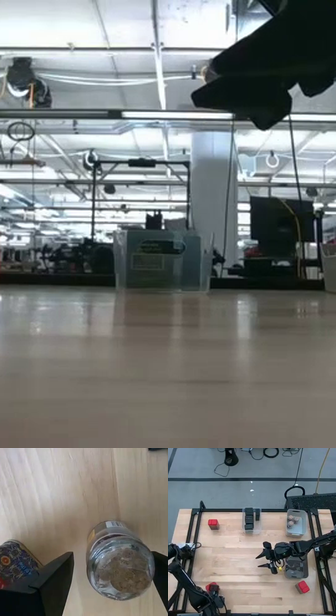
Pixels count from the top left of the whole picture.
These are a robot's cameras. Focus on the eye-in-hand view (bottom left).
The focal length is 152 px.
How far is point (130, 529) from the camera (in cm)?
13.2
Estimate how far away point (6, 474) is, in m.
0.12
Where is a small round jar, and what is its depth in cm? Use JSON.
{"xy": [120, 566], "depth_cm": 8.2}
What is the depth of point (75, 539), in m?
0.13
